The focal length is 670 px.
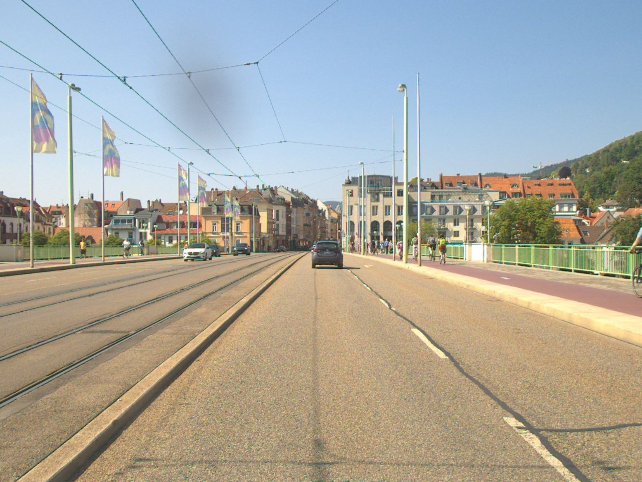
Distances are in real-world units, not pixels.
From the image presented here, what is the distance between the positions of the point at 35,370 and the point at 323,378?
3127mm

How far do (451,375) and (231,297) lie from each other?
30.4 ft

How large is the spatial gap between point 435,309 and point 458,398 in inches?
328

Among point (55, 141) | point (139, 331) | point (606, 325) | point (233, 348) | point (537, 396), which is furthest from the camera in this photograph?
point (55, 141)

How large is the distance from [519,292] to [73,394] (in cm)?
1305

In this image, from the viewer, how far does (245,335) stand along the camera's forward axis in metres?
10.3

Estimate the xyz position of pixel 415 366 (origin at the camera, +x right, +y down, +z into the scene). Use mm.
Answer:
(1147, 1447, 8088)

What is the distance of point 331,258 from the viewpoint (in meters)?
35.9

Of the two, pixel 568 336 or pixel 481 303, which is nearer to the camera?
pixel 568 336

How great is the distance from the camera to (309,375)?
741cm

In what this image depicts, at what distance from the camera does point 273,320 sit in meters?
12.2

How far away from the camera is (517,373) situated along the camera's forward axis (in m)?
7.76

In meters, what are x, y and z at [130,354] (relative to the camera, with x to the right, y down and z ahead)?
(-2.35, 1.33, 8.27)

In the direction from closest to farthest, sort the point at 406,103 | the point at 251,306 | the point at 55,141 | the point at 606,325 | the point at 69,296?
the point at 606,325 → the point at 251,306 → the point at 69,296 → the point at 55,141 → the point at 406,103

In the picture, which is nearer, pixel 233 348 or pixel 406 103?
pixel 233 348

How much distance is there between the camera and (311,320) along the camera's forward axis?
12459 millimetres

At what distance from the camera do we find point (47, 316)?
12.3 meters

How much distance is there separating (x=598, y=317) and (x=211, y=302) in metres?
8.04

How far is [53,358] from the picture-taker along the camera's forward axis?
8049 millimetres

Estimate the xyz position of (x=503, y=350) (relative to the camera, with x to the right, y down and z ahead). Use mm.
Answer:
(2558, 1467, 9345)

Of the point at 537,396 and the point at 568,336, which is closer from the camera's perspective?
the point at 537,396

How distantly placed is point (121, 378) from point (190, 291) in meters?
11.7

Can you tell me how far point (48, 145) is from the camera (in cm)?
3632
